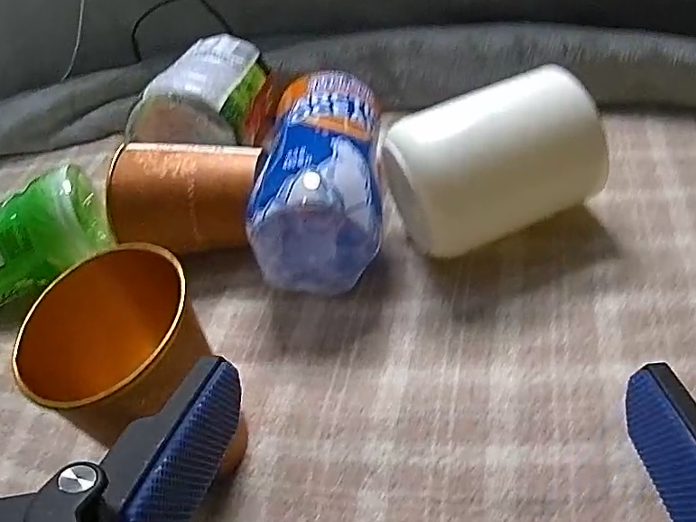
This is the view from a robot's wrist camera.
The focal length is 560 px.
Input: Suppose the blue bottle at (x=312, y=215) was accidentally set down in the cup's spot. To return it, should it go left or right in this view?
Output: right
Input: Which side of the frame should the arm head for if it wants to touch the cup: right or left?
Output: left
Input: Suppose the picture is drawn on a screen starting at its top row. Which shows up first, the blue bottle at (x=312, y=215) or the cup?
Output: the blue bottle
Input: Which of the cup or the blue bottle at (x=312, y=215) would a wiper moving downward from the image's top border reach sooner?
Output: the blue bottle
